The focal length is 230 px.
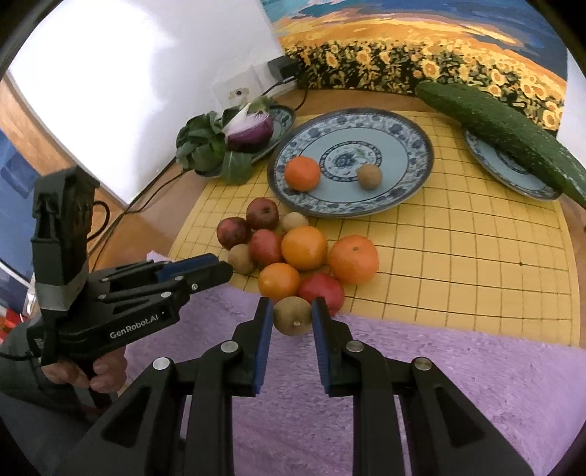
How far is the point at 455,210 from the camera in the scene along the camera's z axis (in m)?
0.16

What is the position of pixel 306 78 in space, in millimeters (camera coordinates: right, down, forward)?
(24, -337, 363)

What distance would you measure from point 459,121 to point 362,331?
247 mm

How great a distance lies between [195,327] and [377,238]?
179mm

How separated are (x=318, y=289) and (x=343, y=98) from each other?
34.3 centimetres

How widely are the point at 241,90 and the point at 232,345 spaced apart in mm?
469

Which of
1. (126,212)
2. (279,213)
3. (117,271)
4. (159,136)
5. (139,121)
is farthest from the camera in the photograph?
(126,212)

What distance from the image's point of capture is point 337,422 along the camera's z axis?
0.356 ft

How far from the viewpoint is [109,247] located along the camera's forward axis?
0.38 metres

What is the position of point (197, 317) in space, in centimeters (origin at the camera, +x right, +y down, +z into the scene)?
(-9.1, 6.7, 18.9)

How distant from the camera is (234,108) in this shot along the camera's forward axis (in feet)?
0.96

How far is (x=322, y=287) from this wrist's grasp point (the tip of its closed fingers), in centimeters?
2.3

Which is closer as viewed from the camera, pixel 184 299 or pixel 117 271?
pixel 184 299

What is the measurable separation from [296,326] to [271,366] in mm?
54

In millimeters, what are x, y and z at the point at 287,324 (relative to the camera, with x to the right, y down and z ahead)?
(-4, 43, 117)

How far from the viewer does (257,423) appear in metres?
0.12

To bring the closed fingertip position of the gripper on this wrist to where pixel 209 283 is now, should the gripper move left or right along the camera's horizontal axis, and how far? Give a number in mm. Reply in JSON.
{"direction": "left", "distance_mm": 68}

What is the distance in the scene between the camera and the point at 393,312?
0.14m

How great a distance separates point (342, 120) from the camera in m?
0.26

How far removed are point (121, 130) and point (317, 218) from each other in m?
0.45

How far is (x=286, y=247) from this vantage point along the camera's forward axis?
16.9cm

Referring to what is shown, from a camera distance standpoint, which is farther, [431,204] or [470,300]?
[431,204]

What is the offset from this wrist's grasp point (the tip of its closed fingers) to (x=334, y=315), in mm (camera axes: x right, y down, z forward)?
(26, 12, 18)

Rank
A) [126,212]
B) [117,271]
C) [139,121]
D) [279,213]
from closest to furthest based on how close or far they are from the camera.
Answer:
1. [117,271]
2. [279,213]
3. [139,121]
4. [126,212]

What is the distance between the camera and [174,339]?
0.606ft

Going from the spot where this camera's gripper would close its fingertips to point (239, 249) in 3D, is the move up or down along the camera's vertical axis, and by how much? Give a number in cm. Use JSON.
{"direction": "up", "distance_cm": 3.2}
